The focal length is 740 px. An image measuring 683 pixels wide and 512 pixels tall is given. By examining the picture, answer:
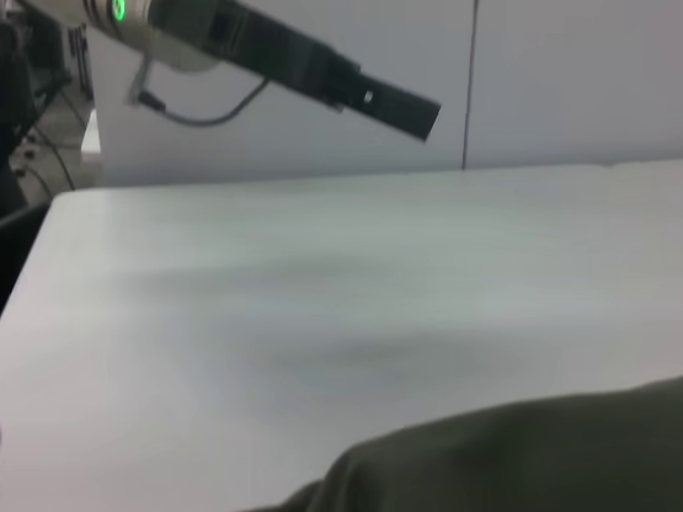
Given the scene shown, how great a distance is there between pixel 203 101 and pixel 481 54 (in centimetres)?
31.2

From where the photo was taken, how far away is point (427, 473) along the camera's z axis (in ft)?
1.051

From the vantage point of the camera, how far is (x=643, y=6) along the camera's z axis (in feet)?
2.793

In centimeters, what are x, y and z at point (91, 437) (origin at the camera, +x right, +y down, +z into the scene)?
(-12.1, 8.8, 36.2)

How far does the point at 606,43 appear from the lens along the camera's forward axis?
0.858 m

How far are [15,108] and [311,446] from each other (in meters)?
1.371

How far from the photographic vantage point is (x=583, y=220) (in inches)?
26.94

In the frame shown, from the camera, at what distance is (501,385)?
15.89 inches

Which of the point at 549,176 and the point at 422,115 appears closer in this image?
the point at 422,115

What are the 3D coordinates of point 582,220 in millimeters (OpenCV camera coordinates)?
(219, -32, 684)

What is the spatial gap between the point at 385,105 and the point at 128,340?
21.0cm

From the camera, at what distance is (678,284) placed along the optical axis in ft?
1.778

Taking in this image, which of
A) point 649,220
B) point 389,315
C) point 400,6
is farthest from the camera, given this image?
point 400,6

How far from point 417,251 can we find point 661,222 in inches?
9.41

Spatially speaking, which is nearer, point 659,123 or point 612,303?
point 612,303

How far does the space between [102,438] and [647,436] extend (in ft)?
0.851

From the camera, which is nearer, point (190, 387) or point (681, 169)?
point (190, 387)

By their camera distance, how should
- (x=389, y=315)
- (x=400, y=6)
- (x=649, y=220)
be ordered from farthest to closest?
1. (x=400, y=6)
2. (x=649, y=220)
3. (x=389, y=315)

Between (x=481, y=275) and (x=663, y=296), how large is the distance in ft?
0.407

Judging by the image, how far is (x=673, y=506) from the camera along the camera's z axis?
0.309 metres

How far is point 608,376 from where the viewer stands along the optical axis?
41.3 cm

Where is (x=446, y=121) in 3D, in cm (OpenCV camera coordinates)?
(11.9, -15.4, 85.4)

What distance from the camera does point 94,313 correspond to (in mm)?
492
